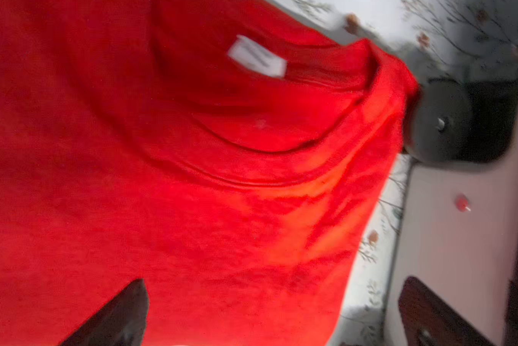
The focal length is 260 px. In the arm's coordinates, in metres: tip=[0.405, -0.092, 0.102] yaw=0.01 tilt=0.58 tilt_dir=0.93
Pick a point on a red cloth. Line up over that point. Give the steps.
Red cloth: pixel (141, 160)
Spot straight below the gripper: (227, 231)
Error right in the picture ≈ -0.048 m
Error up in the picture ≈ 0.042 m
Picture right, in the arm's axes = (cos(yaw), sin(yaw)) = (cos(0.01), sin(0.01)) = (1.000, 0.010)
Picture up, in the arm's axes = (-sin(yaw), cos(yaw)) = (-0.010, 1.000)
Move = error right × picture right + error up × picture up = -0.048 × (1.000, 0.010) + 0.042 × (-0.010, 1.000) = (-0.048, 0.042) m
New position = tip + move = (0.405, -0.092) + (-0.048, 0.042) = (0.357, -0.050) m
Length of the move = √((-0.048)² + 0.042²) = 0.064 m
Lined up before the move (within 0.02 m)? 0.064 ≥ 0.02, so no
